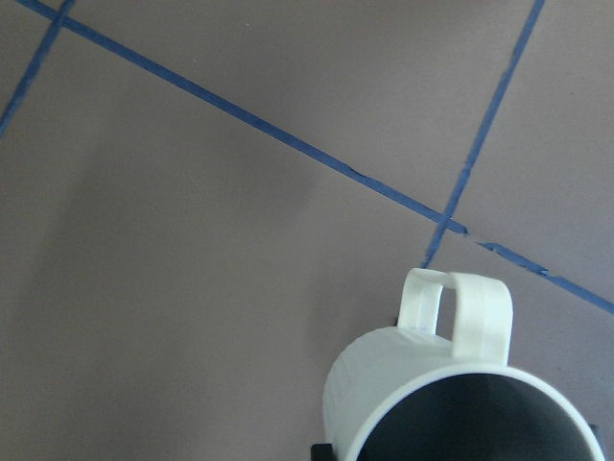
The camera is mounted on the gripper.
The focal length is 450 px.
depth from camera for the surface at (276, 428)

42.1 cm.

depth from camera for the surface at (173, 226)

40.9 cm.

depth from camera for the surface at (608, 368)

47.2 cm.

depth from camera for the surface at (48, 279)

39.4 cm.

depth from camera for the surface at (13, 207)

39.0 cm.

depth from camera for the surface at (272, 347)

42.2 cm.

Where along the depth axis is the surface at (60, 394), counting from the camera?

39.5 cm.

